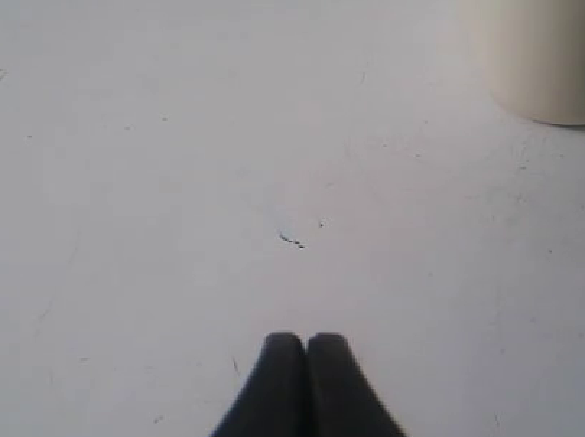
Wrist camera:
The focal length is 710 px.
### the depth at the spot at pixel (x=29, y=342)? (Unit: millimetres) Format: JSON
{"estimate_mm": 307}

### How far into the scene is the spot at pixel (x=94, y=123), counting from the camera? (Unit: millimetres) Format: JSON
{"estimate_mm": 421}

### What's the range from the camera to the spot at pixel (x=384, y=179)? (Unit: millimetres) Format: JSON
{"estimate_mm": 361}

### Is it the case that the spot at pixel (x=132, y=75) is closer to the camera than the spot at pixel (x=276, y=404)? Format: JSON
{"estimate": false}

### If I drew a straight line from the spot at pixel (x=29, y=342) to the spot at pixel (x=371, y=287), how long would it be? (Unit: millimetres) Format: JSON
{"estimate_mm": 148}

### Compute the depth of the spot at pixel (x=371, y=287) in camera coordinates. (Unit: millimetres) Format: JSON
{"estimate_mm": 311}

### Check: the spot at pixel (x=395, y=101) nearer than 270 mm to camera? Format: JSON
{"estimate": false}

